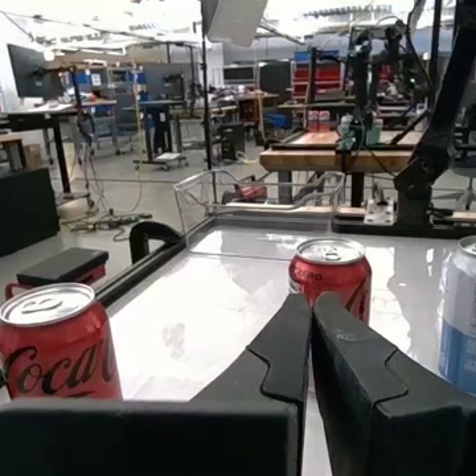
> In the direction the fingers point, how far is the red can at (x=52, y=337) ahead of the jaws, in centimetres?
~11.7 cm.
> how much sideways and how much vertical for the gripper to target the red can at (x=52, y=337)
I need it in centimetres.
Left: 14.0 cm, down: 8.2 cm.
